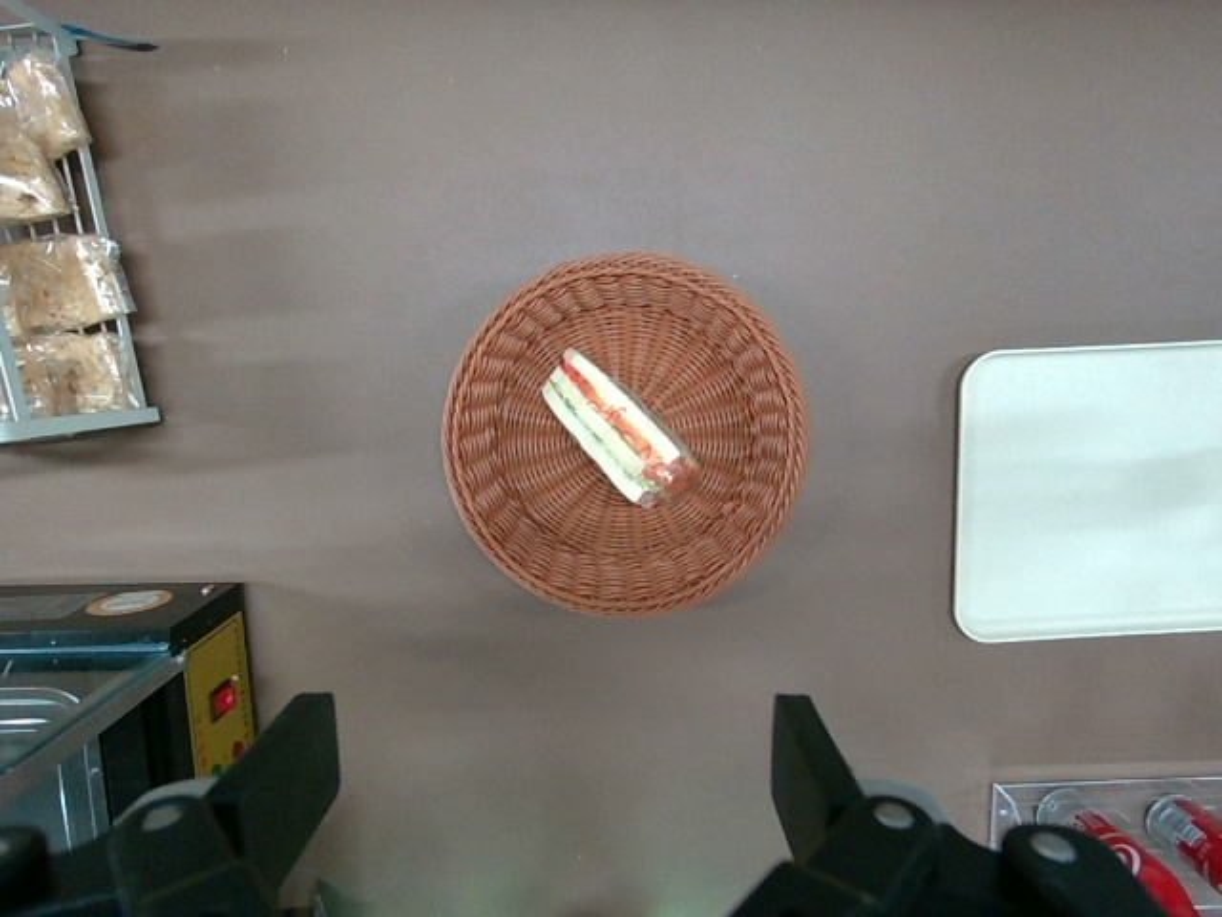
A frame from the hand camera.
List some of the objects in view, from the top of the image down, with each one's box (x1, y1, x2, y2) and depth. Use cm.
1. gray wire rack: [0, 0, 160, 445], 55.9 cm
2. plastic bagged bread: [4, 48, 90, 162], 52.5 cm
3. plastic bagged bread: [0, 233, 132, 332], 54.4 cm
4. brown wicker basket: [443, 254, 806, 617], 59.7 cm
5. plastic bagged bread: [27, 332, 139, 415], 56.5 cm
6. white rectangular tray: [955, 342, 1222, 642], 63.8 cm
7. wrapped sandwich: [542, 348, 699, 508], 54.4 cm
8. black yellow toaster machine: [0, 583, 256, 850], 48.6 cm
9. white rectangular tray: [989, 776, 1222, 917], 67.9 cm

